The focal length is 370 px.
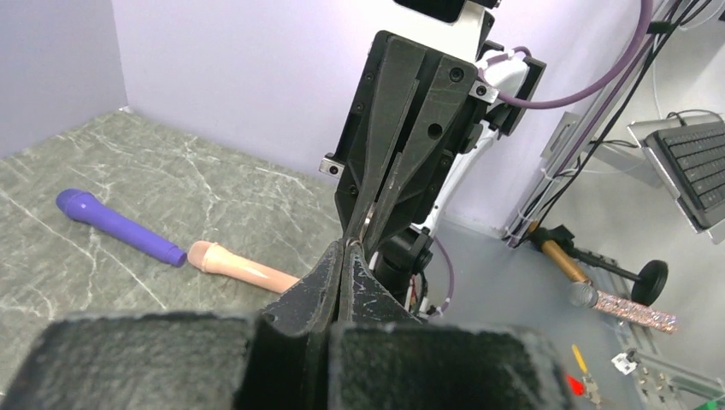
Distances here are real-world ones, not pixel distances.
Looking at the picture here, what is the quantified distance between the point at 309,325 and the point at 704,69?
99.5 cm

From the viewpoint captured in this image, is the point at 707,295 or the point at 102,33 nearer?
the point at 102,33

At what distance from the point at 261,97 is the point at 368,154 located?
28.51 inches

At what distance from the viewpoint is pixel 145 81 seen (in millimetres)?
883

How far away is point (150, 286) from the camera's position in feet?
1.813

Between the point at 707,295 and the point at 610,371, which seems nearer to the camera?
the point at 610,371

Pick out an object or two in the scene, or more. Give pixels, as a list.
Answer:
- ring (356,241)

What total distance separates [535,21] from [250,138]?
25.86 inches

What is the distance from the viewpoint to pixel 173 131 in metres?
0.877

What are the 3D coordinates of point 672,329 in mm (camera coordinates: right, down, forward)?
(631, 248, 741)

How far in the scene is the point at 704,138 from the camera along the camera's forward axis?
23.32 inches

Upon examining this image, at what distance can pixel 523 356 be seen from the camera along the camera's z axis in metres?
0.032

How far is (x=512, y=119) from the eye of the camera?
21.45 inches

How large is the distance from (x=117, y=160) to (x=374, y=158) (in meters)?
0.767

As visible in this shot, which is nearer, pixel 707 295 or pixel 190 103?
pixel 190 103

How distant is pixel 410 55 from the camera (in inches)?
7.74

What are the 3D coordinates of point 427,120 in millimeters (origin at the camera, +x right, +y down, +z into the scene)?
(35, -46, 195)

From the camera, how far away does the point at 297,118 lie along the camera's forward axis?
2.774 feet
